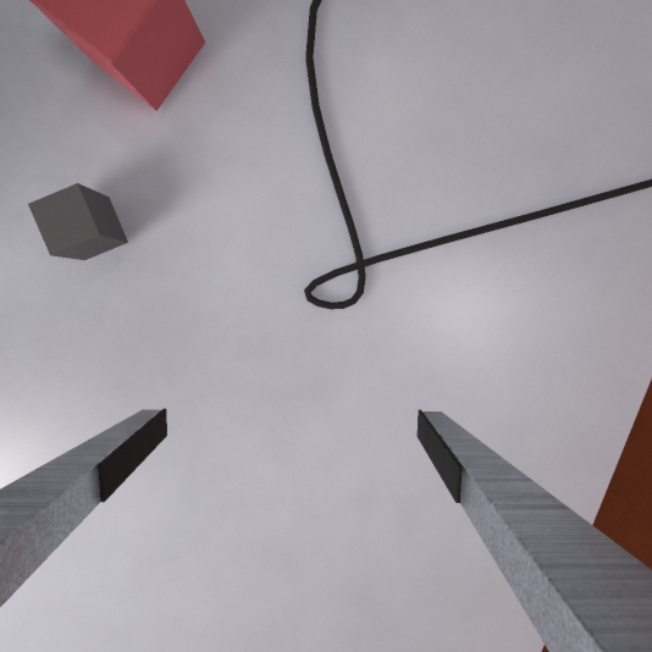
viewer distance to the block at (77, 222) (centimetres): 20.5
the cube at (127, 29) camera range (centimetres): 17.8
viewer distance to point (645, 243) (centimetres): 23.0
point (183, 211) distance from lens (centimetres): 23.3
